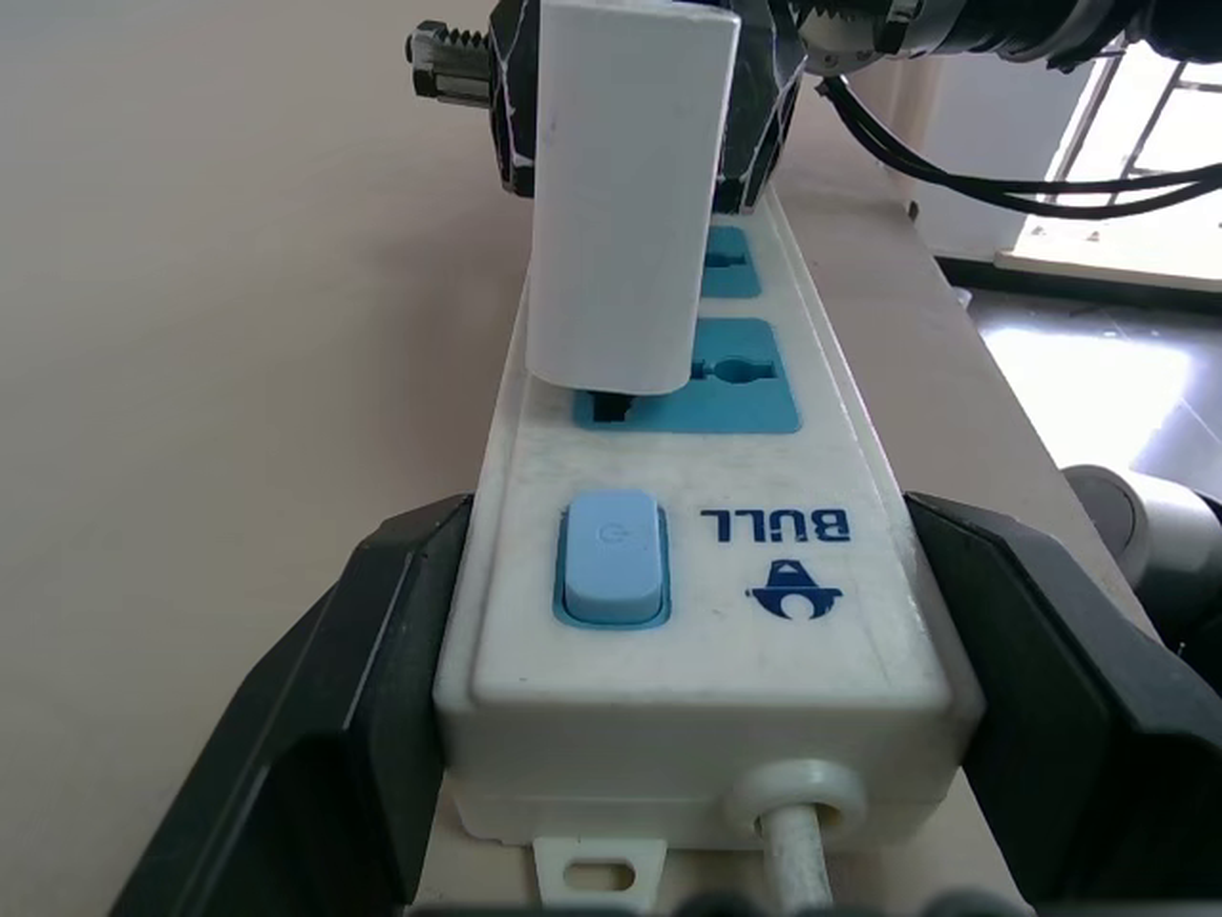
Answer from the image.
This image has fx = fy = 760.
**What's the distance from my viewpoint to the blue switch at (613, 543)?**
0.086 m.

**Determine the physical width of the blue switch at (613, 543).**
0.012 m.

